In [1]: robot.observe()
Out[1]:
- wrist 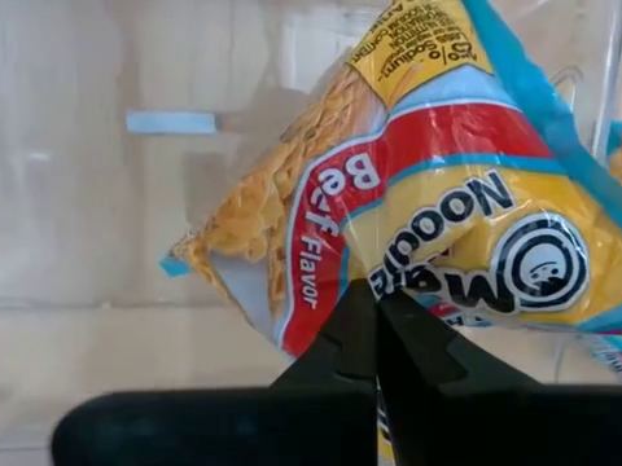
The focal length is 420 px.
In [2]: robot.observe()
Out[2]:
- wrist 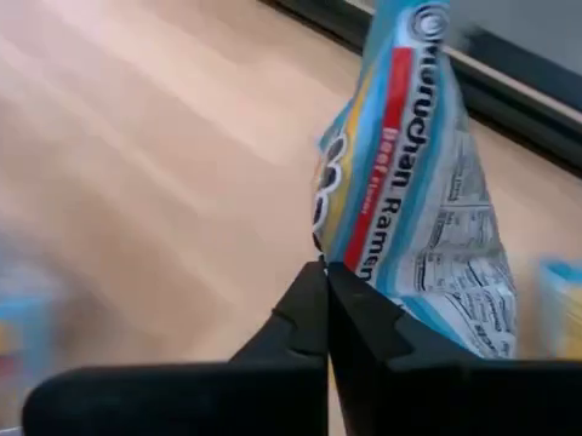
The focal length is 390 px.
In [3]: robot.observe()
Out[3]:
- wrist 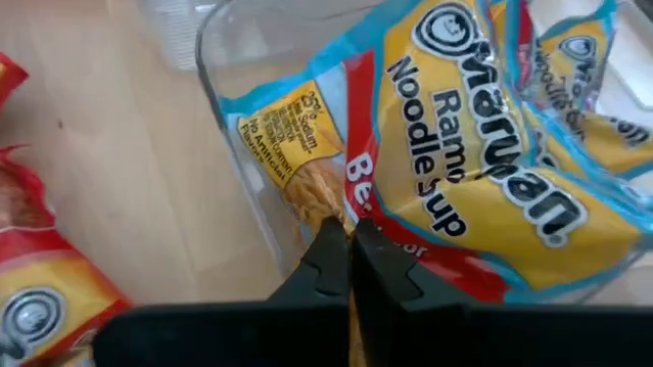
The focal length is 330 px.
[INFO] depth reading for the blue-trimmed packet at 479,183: 114 mm
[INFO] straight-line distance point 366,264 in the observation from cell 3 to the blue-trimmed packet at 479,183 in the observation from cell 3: 56 mm
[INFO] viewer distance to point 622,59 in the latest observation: 338 mm
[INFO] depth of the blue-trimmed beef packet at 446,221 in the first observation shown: 92 mm
